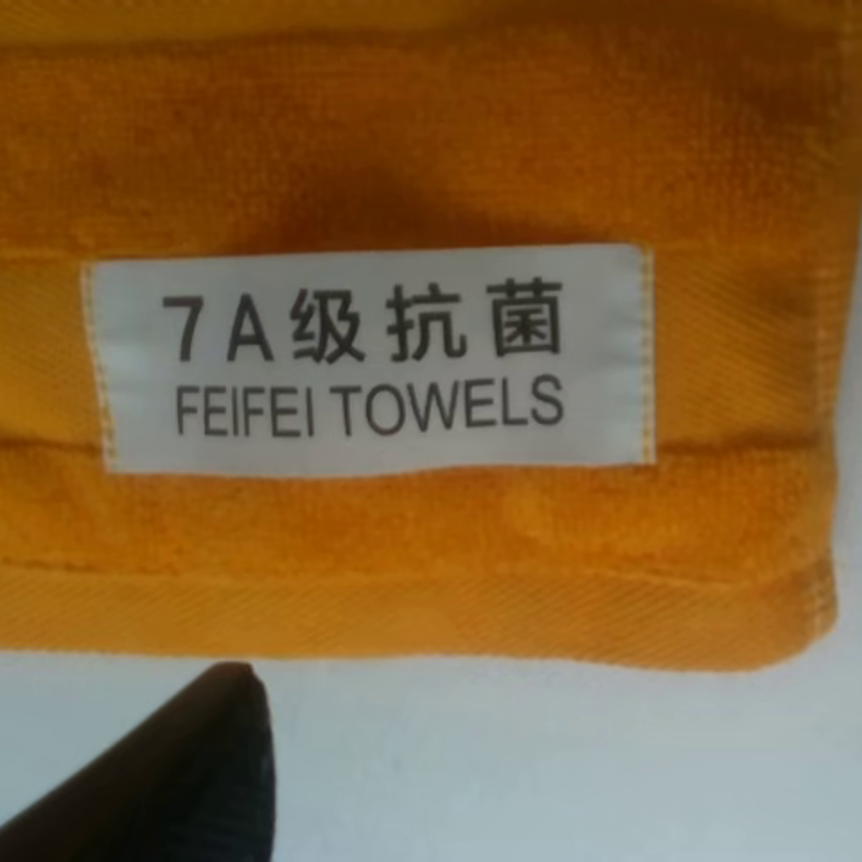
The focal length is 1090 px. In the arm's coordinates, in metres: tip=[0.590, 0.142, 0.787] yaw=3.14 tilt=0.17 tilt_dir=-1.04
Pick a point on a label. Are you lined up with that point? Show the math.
Label: pixel (374, 360)
Spot straight below the gripper: (623, 581)
Offset right in the picture ≈ -0.034 m
Offset up in the picture ≈ 0.033 m
Picture right, in the arm's axes = (cos(yaw), sin(yaw)) = (cos(3.14), sin(3.14)) = (-1.000, 0.002)
Picture up, in the arm's axes = (-sin(yaw), cos(yaw)) = (-0.002, -1.000)
Move = offset right × picture right + offset up × picture up = -0.034 × (-1.000, 0.002) + 0.033 × (-0.002, -1.000) = (0.034, -0.033) m
Goal = tip + move = (0.590, 0.142) + (0.034, -0.033) = (0.624, 0.109) m
Distance to move = √(0.034² + (-0.033)²) = 0.047 m
Lined up (within 0.02 m)? 0.047 ≥ 0.02, so no
